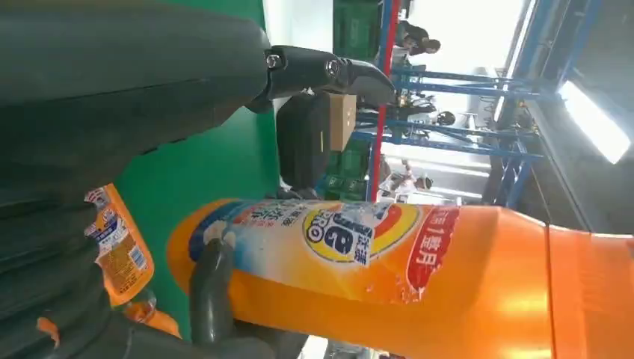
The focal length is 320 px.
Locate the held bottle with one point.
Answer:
(419,284)

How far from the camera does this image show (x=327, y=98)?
0.965 metres

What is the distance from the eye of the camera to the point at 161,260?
1.673ft

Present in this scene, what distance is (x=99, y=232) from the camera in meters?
0.326

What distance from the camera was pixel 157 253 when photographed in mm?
500
